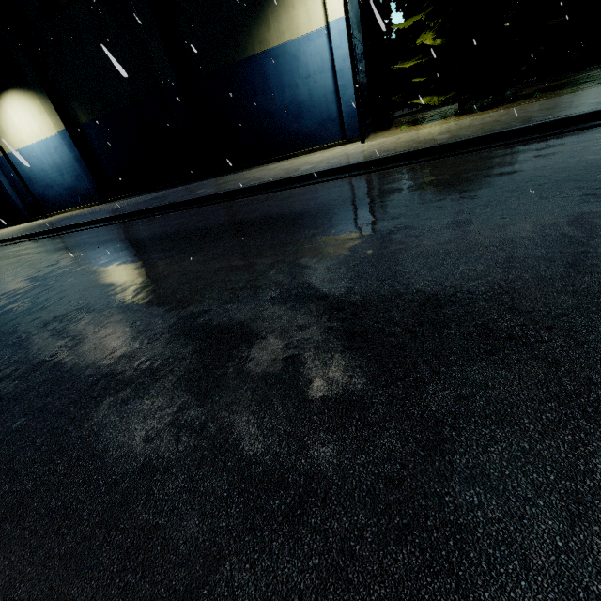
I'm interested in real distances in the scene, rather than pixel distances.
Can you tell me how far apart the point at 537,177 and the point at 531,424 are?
15.9ft

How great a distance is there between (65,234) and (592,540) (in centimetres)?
1732

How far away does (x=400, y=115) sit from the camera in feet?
90.6

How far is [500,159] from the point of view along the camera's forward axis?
630cm

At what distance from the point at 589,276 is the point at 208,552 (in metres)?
3.27

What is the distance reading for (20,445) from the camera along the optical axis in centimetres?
237

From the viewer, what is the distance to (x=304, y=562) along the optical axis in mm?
1303

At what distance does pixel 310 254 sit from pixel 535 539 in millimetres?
3590

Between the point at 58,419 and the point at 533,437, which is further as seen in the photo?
the point at 58,419

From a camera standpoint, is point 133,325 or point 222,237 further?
point 222,237

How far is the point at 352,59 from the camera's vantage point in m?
12.6

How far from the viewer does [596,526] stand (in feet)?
3.86

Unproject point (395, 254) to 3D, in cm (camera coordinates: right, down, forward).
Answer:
(115, -55, 364)

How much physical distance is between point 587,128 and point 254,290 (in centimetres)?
838

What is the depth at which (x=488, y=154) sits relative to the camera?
22.6 feet

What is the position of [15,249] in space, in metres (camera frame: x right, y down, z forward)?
(-12.44, -2.23, 13.12)

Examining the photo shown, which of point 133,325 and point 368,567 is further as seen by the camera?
point 133,325

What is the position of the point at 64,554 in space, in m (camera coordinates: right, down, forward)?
(-1.24, 1.33, 1.57)

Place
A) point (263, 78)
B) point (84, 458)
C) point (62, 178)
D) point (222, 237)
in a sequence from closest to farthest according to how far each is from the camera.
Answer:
point (84, 458) < point (222, 237) < point (263, 78) < point (62, 178)

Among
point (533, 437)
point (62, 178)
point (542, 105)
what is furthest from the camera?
point (62, 178)

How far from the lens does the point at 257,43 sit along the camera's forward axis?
15695 mm

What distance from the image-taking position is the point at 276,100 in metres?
16.9

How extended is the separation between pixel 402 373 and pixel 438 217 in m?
3.13
